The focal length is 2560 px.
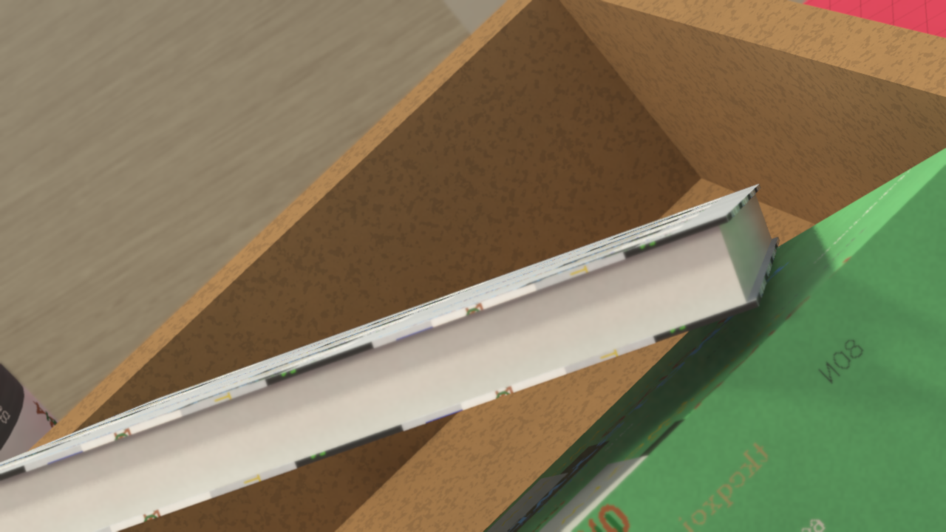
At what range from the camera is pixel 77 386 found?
11.356 feet

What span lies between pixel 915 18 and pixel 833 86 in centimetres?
16.6

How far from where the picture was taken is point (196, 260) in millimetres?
3533

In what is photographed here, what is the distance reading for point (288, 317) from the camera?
2.212ft

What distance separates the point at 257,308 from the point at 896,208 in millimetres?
324

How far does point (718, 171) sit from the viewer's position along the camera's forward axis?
0.686 metres

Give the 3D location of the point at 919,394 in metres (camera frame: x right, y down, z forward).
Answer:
(0.063, 0.018, 0.361)

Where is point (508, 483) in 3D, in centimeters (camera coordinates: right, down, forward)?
(0.9, 5.5, 65.0)

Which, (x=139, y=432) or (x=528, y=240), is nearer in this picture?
(x=139, y=432)

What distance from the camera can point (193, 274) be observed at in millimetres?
3499

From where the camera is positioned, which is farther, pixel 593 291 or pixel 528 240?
pixel 528 240

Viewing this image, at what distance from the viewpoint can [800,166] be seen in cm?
61.7

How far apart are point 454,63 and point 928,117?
7.73 inches

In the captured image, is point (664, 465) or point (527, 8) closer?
point (664, 465)

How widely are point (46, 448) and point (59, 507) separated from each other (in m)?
0.073

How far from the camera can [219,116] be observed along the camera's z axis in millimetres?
3946

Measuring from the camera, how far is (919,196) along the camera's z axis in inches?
14.33

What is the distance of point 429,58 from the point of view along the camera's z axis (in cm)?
353.7

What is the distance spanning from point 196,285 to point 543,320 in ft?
10.246

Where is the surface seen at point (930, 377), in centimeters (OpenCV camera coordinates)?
(6.4, 1.6, 36.1)
